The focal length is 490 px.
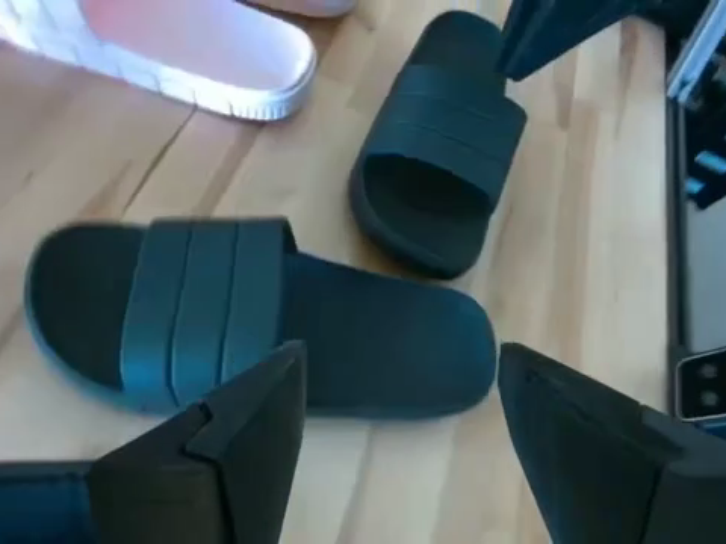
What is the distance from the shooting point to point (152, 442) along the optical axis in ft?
0.20

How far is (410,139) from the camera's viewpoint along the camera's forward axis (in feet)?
0.96

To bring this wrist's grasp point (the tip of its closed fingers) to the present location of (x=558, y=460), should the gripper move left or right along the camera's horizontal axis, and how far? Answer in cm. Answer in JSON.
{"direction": "right", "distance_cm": 2.3}

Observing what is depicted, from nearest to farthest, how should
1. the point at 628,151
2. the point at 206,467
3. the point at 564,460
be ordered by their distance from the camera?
the point at 206,467
the point at 564,460
the point at 628,151

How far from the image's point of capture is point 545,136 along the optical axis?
0.40 m

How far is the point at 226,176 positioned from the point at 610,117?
0.34 meters

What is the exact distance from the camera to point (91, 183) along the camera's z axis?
0.922 feet

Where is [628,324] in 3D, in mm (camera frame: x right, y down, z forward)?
(187, 37, 343)

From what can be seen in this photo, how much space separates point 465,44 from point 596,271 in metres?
0.19

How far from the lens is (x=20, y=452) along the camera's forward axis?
218mm

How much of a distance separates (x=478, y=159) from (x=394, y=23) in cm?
18.7

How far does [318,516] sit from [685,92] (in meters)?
0.50

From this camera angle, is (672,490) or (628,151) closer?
(672,490)

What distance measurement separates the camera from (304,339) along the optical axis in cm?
24.9

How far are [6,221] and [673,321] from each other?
433 mm

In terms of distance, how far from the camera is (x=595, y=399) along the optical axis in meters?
0.08

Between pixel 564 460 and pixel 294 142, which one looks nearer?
pixel 564 460

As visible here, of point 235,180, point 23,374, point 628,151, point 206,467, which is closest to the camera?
point 206,467

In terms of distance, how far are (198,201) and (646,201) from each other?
13.77 inches

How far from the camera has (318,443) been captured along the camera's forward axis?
25.5 centimetres

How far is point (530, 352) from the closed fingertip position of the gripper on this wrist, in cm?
2.7

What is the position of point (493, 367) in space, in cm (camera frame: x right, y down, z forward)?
(7.3, 5.4, 27.4)

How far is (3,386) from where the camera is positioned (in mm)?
227

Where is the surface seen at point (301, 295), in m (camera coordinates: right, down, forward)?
(-0.032, 0.012, 0.259)

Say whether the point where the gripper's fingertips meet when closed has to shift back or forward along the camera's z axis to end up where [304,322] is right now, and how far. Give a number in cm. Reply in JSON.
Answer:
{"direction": "forward", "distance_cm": 14.3}

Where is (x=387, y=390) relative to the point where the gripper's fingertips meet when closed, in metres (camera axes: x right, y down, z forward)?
(0.003, 0.041, 0.142)

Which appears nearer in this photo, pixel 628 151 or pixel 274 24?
pixel 274 24
